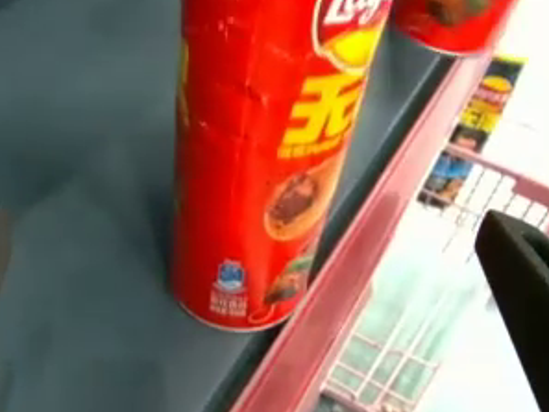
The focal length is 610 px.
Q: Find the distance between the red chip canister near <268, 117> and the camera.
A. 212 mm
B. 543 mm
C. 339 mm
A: A.
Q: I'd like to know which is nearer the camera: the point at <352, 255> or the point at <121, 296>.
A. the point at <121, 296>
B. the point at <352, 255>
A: A.
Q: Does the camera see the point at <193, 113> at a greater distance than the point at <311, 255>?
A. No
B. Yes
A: A.
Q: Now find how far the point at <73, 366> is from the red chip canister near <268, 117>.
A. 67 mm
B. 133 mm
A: B.
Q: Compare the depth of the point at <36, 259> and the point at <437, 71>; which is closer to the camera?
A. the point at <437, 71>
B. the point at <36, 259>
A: B.
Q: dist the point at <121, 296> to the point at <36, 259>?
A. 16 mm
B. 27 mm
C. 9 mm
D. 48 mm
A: D.
